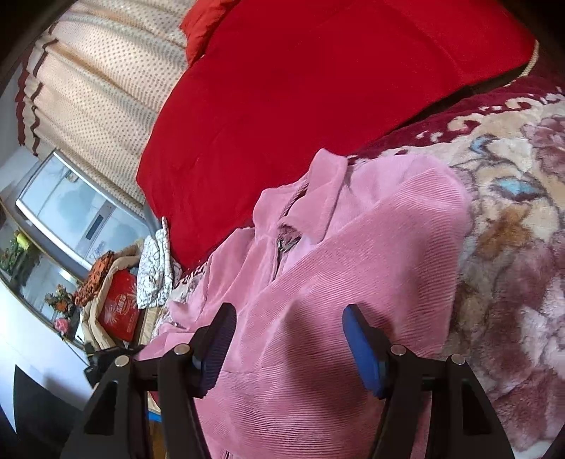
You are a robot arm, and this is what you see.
Question: Give the depth of the pink jacket seen at 353,267 relative to the camera. (in inches)
Answer: 5.1 inches

